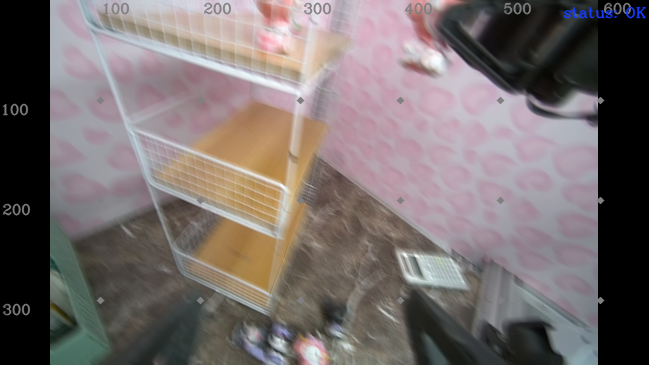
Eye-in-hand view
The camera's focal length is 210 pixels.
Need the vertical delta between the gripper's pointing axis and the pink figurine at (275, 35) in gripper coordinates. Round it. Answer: 4 in up
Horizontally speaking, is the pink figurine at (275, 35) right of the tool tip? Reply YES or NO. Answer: NO
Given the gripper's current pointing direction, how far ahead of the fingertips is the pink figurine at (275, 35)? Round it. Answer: 6 in
